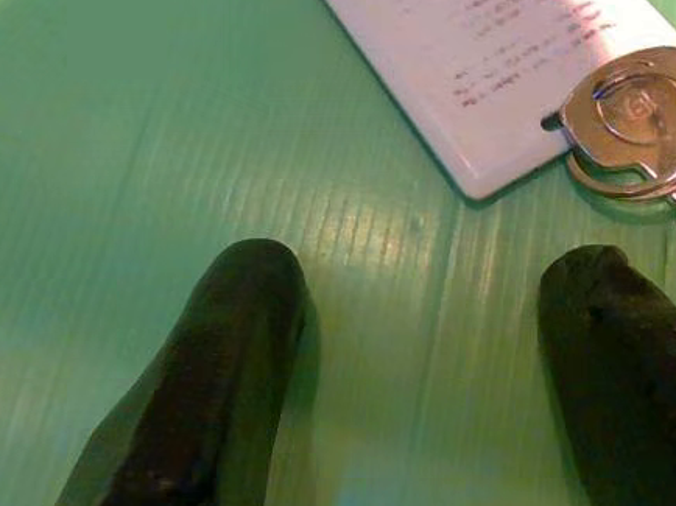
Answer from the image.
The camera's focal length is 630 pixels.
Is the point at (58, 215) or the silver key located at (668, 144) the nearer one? silver key located at (668, 144)
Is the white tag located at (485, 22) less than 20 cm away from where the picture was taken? yes
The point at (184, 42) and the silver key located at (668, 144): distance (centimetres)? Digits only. 9.3
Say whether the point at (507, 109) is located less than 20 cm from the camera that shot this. yes
